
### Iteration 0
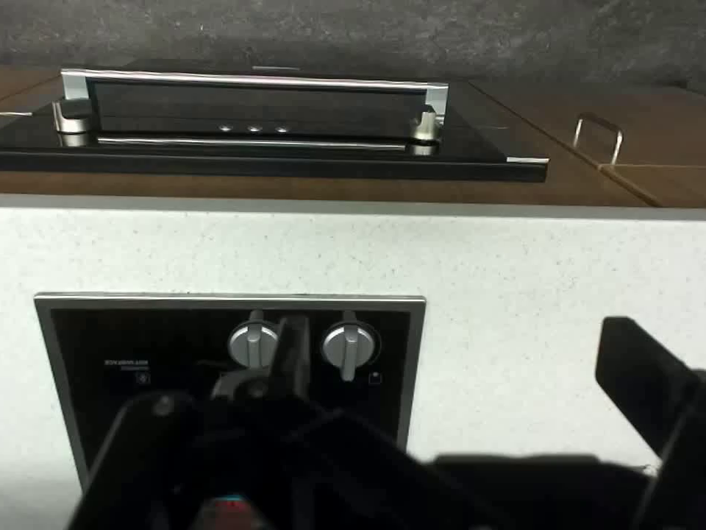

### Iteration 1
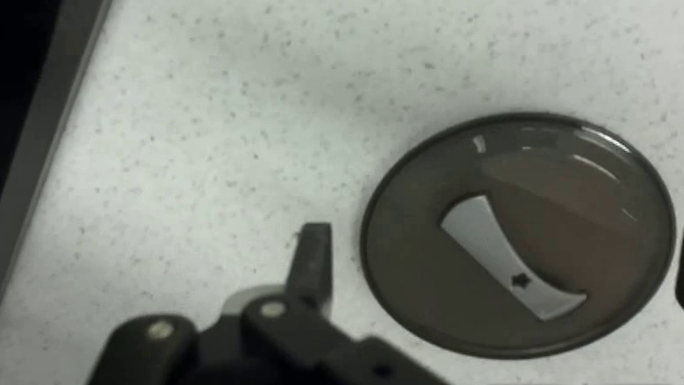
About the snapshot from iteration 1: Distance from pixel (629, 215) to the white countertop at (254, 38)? 13.7 cm.
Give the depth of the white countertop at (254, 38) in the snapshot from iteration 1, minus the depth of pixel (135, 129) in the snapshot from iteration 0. -37.4 cm.

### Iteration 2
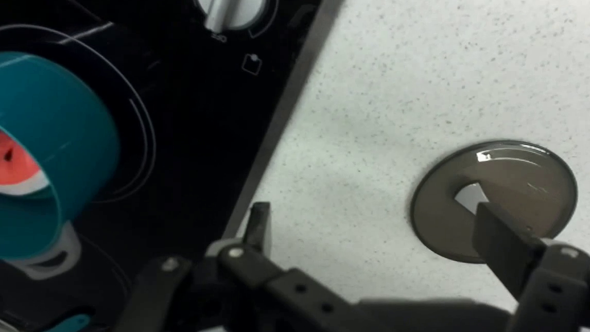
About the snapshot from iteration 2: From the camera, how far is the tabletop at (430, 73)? 22.8 cm.
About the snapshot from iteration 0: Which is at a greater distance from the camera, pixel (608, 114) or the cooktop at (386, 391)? Pixel (608, 114).
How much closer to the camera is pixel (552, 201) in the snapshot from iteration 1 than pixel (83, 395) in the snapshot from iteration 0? 23.6 cm.
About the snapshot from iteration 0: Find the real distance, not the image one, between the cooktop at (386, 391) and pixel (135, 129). 37.8 cm.
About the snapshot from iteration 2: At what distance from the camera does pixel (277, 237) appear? 31.6 cm.
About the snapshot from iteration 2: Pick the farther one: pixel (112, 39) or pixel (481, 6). Pixel (112, 39).
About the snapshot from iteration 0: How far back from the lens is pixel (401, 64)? 111.5 cm.
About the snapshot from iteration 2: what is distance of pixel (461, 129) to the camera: 24.5 cm.
